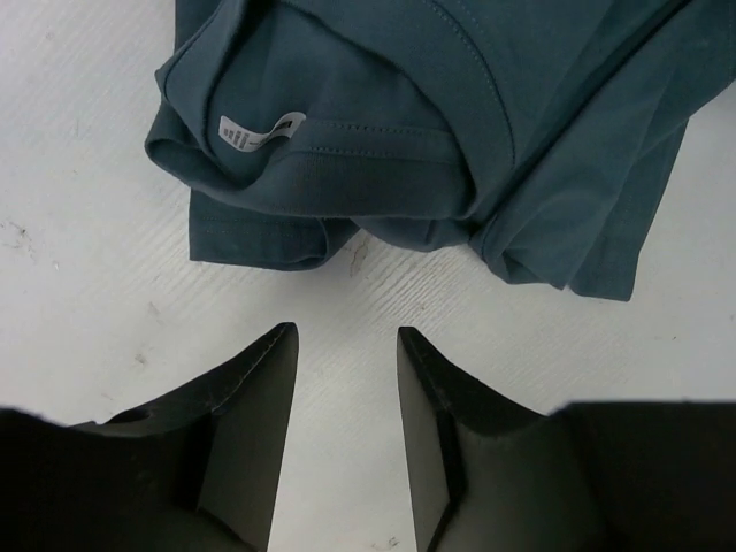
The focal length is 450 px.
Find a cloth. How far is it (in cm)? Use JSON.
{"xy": [512, 129], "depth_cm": 15.8}
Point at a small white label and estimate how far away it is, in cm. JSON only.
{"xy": [246, 140], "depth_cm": 16.9}
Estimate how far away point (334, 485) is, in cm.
26.7
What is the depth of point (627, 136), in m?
0.189
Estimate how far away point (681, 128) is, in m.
0.210
